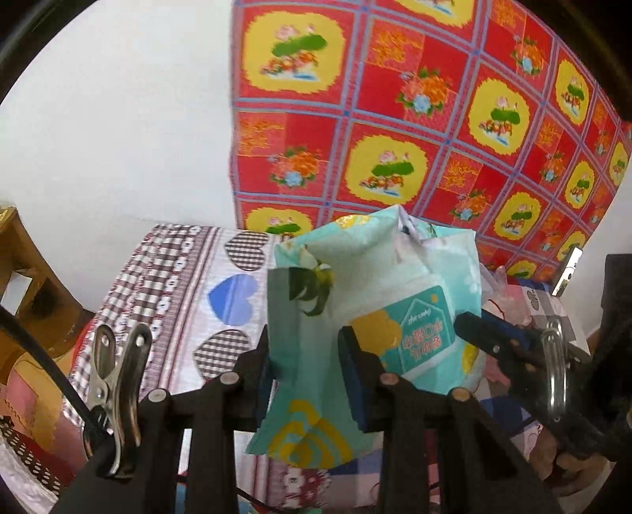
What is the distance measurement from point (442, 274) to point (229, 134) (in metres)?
0.302

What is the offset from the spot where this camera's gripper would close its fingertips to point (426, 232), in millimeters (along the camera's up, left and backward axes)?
(60, -80, -14)

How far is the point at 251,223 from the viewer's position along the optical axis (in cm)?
39.9

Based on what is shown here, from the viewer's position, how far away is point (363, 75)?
204mm

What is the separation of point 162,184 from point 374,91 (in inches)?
14.01

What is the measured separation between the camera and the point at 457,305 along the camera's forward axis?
13.5 cm

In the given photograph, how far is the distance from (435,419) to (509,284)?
53.6 centimetres

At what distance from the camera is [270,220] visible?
391 millimetres

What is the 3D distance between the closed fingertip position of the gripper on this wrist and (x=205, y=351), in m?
0.196

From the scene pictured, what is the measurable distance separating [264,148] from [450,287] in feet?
0.896

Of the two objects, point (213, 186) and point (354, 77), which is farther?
point (213, 186)

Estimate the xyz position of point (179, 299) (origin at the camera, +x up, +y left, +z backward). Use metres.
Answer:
(-0.041, 0.179, -0.310)

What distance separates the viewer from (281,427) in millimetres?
94

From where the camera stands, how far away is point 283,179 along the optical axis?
1.070 feet

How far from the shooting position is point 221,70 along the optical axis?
0.210m

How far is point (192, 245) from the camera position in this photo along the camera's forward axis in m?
0.372

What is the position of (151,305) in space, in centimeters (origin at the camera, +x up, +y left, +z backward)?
(-5.0, 22.2, -29.7)

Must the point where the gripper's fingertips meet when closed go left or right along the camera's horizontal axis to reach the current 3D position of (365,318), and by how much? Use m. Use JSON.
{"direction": "right", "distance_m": 0.031}

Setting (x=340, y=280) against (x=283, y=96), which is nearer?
(x=340, y=280)

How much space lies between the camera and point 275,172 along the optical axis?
1.042ft

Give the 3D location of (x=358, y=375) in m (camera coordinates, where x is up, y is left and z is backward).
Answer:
(-0.037, -0.019, -0.079)

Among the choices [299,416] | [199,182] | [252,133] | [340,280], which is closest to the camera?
[299,416]

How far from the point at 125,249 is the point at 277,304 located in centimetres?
59.1

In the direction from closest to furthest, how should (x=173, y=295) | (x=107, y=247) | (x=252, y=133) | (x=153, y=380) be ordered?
1. (x=153, y=380)
2. (x=252, y=133)
3. (x=173, y=295)
4. (x=107, y=247)

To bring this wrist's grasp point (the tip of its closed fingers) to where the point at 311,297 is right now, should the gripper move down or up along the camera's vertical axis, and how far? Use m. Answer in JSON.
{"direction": "up", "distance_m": 0.024}

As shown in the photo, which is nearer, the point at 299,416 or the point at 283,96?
the point at 299,416

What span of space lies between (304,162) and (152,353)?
32.3 centimetres
